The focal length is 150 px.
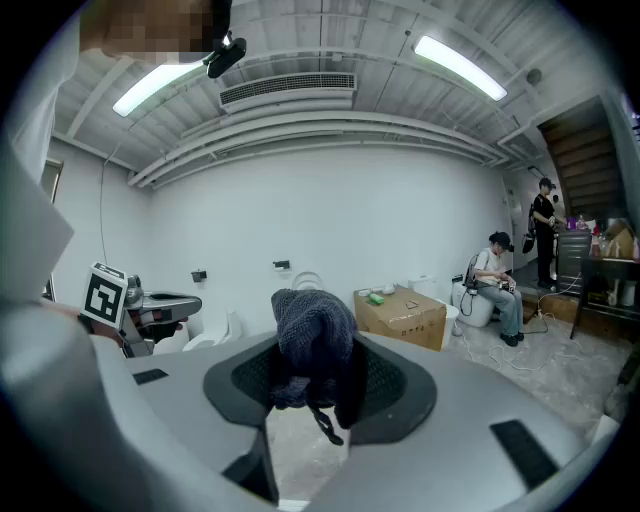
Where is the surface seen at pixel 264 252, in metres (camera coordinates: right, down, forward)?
(-0.631, -0.059, 1.640)

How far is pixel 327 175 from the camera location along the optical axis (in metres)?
1.643

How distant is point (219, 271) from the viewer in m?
1.621

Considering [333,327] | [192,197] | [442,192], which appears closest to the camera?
[333,327]

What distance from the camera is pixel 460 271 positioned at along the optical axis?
1.797 meters

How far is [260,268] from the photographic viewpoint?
1644mm

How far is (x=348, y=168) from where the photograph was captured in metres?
1.652

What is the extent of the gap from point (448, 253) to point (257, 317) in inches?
105.88

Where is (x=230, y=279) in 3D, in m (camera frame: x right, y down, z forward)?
(-1.069, 0.259, 1.631)

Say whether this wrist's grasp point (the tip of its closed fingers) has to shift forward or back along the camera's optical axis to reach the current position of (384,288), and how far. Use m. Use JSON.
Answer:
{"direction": "forward", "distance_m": 1.401}

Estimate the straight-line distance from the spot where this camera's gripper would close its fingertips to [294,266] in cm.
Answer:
158.2

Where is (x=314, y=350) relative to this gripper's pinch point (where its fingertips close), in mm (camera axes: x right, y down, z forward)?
(4, -4, -33)

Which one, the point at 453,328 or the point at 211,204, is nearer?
the point at 453,328

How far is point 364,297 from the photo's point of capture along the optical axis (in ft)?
4.758

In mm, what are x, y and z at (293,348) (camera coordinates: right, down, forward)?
(-14, 47, 70)

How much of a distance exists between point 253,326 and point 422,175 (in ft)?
9.791

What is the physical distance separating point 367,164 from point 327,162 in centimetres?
50.2

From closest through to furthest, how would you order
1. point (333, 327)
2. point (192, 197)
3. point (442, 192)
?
point (333, 327) < point (192, 197) < point (442, 192)

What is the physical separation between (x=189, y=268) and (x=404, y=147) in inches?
131.16

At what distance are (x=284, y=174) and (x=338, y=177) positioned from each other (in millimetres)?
636

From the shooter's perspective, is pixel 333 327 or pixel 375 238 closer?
pixel 333 327

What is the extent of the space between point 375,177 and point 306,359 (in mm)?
2032

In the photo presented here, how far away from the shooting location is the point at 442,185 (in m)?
1.725

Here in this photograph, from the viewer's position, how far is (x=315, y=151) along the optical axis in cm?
162.0

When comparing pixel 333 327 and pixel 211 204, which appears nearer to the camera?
pixel 333 327

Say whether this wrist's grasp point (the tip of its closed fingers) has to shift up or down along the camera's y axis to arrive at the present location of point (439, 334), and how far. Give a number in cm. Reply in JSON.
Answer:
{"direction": "down", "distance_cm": 54.6}

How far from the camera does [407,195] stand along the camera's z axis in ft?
5.585
